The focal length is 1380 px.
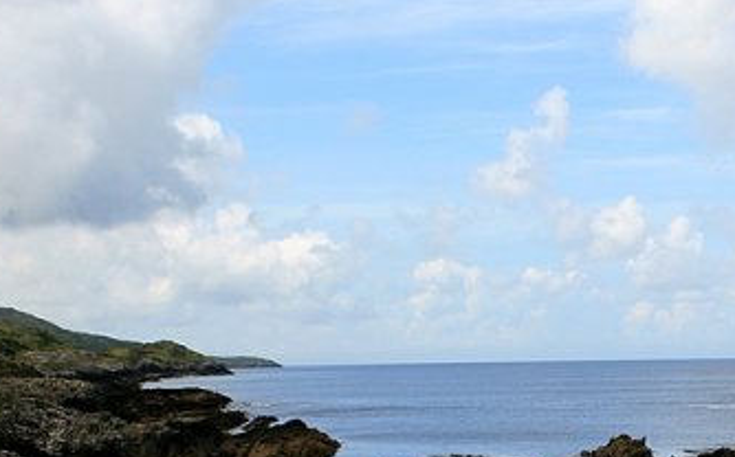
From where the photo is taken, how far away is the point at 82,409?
72548mm

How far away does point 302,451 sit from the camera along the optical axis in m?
73.2

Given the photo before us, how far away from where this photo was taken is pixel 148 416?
256ft

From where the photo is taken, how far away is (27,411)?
195 ft
